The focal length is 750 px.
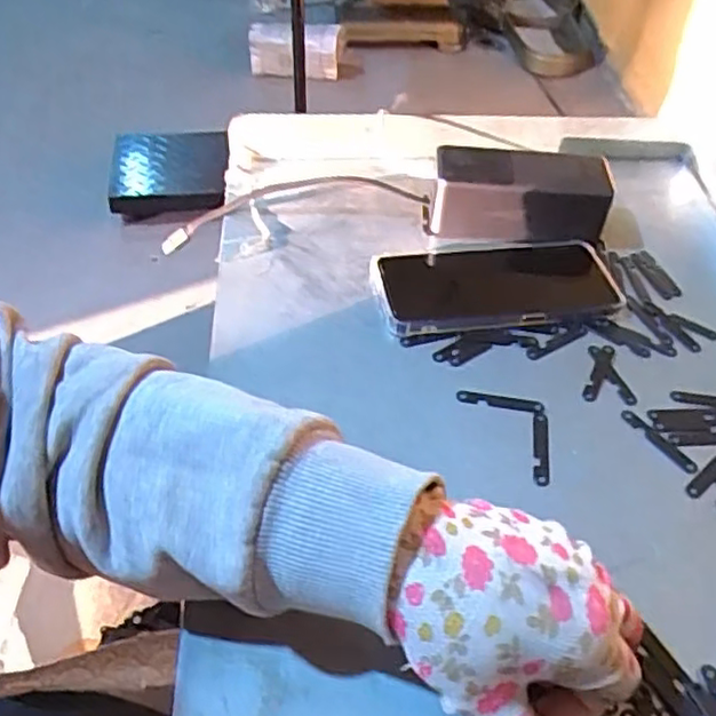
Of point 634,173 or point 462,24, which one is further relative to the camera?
point 462,24

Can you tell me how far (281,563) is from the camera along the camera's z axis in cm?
28.7

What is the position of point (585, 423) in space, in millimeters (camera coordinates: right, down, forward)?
(136, 39, 447)

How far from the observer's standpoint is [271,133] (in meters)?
0.613

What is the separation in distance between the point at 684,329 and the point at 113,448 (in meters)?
0.384

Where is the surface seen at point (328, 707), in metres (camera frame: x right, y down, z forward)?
(-0.013, 0.152, 0.326)

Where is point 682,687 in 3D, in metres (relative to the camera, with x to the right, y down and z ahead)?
(0.147, 0.150, 0.339)

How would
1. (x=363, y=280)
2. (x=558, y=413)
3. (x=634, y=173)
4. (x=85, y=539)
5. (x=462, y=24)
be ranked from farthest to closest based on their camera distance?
(x=462, y=24), (x=634, y=173), (x=363, y=280), (x=558, y=413), (x=85, y=539)

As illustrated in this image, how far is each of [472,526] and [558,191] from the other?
0.325m

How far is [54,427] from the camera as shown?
1.022 ft

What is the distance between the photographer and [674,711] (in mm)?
333

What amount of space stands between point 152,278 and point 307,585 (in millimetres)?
1617

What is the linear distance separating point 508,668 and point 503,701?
20mm

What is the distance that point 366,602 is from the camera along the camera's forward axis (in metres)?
0.279

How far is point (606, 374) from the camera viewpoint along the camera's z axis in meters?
0.471

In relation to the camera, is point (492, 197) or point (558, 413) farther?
point (492, 197)

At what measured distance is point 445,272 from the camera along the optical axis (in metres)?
0.586

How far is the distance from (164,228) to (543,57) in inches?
55.29

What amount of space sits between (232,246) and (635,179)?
1.120 feet

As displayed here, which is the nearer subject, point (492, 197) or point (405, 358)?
point (405, 358)

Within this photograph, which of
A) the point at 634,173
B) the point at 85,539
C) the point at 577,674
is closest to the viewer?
the point at 577,674

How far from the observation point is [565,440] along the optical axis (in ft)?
1.432

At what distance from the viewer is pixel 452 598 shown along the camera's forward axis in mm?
273
